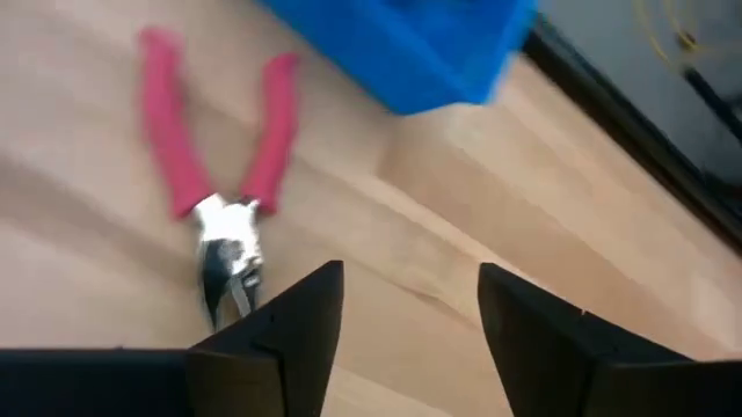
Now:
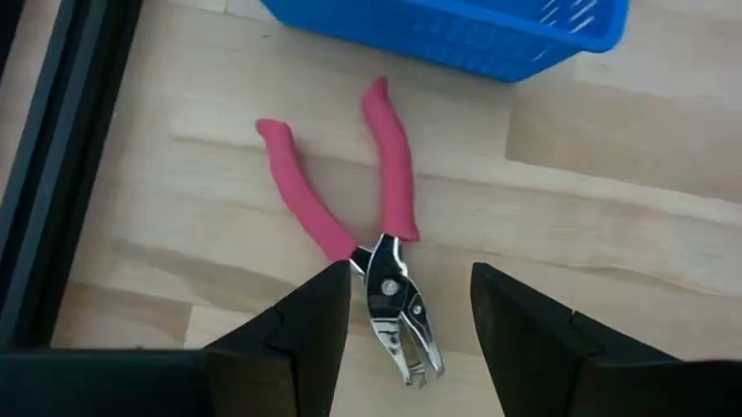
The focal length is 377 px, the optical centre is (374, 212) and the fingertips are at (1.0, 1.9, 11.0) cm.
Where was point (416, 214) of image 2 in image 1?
[281, 190]
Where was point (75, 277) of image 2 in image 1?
out of view
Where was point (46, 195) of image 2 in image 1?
out of view
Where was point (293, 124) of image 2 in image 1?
[186, 51]
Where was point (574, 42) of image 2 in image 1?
[458, 87]
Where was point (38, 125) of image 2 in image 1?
out of view
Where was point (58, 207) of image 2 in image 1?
out of view
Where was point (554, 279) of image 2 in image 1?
[386, 294]
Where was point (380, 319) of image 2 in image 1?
[209, 281]
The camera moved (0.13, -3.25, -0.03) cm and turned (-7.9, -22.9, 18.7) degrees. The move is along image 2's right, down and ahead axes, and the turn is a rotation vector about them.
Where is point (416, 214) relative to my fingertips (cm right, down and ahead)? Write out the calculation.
Match in image 1: (281, 190)
Lens distortion: small
Without the rotation = (281, 190) rotated by (7.9, 22.9, -18.7) degrees = (421, 145)
Disparity in y = 145 - 214 = -69 px
Pixels from centre = 145 - 212 = -67 px
Depth = (focal length * move down - pixels from centre * move ahead) / disparity = (377 * (-3.25) - (-67) * (-0.03)) / (-69) = (-1225.25 - 2.01) / (-69) = -1227.26 / (-69) = 17.8 cm
Right of the camera = (x - centre x) * depth / focal length = (416 - 374) * 17.8 / 377 = 2.0 cm
Down from the camera = (y - centre y) * depth / focal length = (214 - 212) * 17.8 / 377 = 0.1 cm
Offset = (right, down, depth) - fingertips = (2.0, 0.1, 17.8) - (1.0, 1.9, 11.0) = (1.0, -1.8, 6.8) cm
Would closing now pinch that exact spot? no
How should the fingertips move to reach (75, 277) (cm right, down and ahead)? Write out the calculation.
Match in image 1: out of view, so can't triangulate
Depth by eye ~ 17.2 cm
Right of the camera ~ -13.8 cm
Down from the camera ~ 3.0 cm
Offset = (right, down, depth) - fingertips = (-13.8, 3.0, 17.2) - (1.0, 1.9, 11.0) = (-14.8, 1.1, 6.2) cm
Would closing now pinch that exact spot? no
